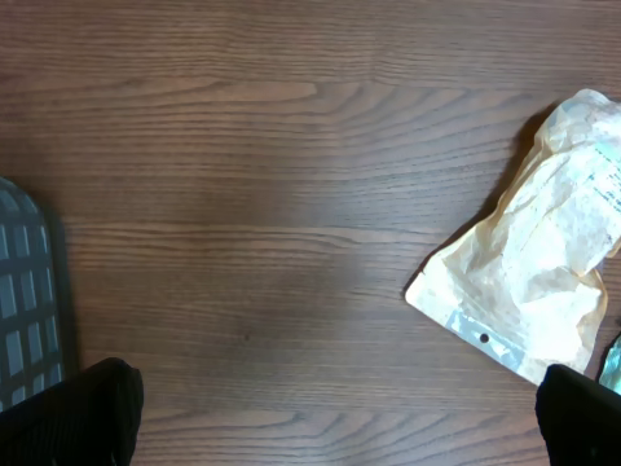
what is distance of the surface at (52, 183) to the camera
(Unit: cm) 37.4
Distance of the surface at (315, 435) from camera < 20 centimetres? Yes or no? no
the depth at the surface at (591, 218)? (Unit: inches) 11.9
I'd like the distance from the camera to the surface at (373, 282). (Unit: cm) 36.3
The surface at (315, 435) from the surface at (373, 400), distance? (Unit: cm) 6.0
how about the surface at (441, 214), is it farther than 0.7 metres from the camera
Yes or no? no
